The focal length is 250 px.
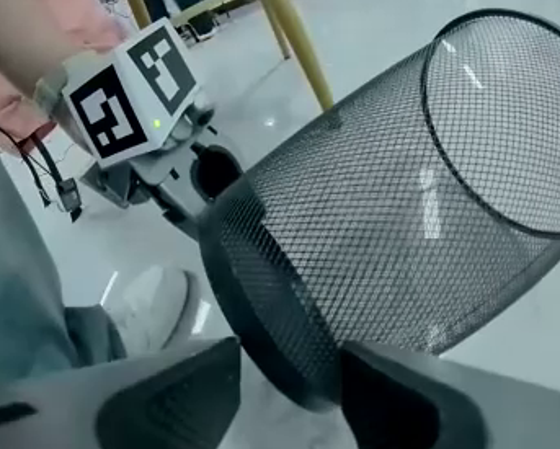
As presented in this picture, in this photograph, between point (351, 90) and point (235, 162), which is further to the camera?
point (351, 90)

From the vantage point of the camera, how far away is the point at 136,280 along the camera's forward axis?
416 mm

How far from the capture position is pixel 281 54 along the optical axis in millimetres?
818

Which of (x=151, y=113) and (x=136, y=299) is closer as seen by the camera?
(x=151, y=113)

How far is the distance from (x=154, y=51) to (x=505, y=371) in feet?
1.345

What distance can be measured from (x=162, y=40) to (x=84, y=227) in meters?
0.686

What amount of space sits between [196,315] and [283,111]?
48.1cm

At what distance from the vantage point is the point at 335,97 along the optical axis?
52.8 centimetres

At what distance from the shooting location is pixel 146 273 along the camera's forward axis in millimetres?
419

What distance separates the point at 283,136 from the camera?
506 millimetres

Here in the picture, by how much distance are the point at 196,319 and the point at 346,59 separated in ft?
2.468

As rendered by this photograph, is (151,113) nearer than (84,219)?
Yes

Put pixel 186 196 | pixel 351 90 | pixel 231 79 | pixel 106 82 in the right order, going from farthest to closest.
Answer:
pixel 231 79, pixel 351 90, pixel 186 196, pixel 106 82

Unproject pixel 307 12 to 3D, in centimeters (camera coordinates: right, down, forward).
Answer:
(14.6, -125.2, 118.4)

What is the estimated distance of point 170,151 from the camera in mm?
195

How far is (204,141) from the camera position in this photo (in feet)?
0.737

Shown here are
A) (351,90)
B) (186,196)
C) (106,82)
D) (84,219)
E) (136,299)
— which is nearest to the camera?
(106,82)

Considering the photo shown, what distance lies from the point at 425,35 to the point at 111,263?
1.062 meters

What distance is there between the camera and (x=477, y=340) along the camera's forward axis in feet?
0.631

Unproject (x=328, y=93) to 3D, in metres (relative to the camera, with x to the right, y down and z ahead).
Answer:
(0.084, -0.231, 0.399)

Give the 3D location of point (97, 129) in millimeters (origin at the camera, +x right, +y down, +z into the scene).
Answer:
(-140, -72, 159)

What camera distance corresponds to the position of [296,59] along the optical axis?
74.0 cm

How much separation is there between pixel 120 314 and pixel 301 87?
0.664 metres
